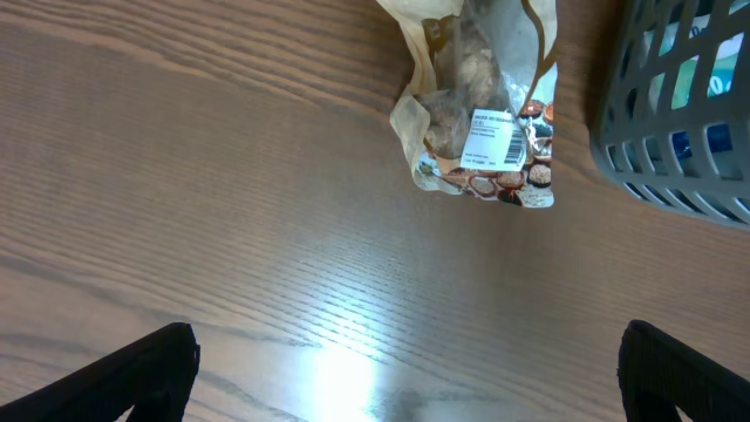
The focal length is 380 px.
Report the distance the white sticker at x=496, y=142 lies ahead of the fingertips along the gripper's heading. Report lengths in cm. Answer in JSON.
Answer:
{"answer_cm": 18.3}
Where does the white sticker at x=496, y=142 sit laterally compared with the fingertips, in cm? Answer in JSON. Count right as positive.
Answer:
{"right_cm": 8.1}
